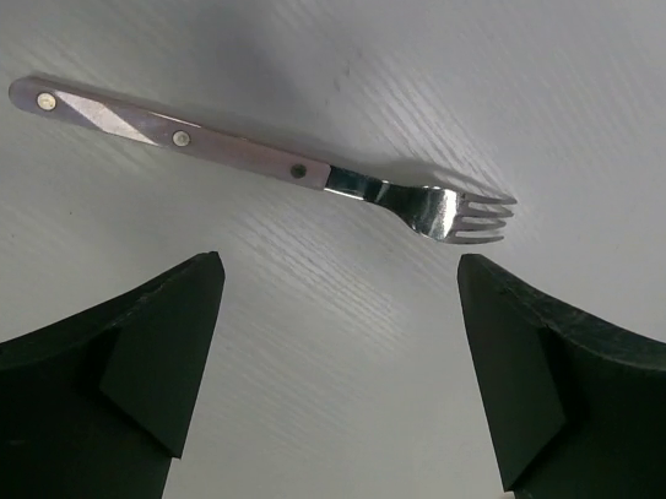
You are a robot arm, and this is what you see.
how far is the fork near (445, 216) in front of gripper along the direction its pointing
Measure in cm. Leave out the unit. -> 5.3
Is the gripper pointing at the fork near (445, 216) tightly enough, meaning within 3 cm? -> no
Say whether the arm needs to shift left or right to align with the pinkish riveted handle near (37, 95). -> left
